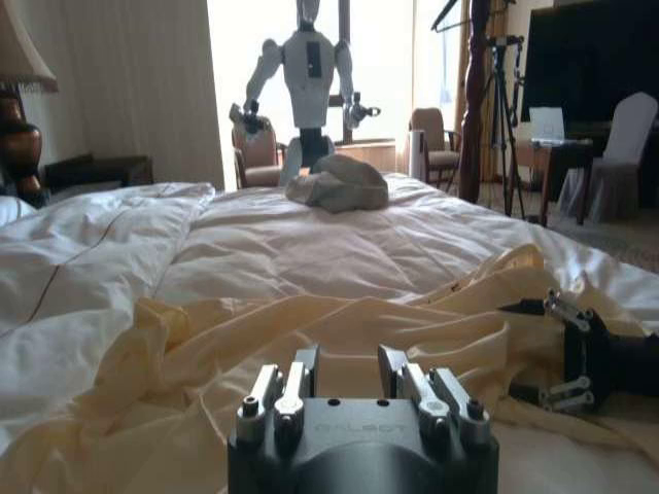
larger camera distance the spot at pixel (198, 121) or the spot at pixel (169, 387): the spot at pixel (198, 121)
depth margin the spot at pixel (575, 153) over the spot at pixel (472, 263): 7.9 ft
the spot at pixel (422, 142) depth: 11.9 ft
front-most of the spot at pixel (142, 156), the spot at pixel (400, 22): the spot at pixel (142, 156)
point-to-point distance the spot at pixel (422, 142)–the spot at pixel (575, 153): 4.7 ft
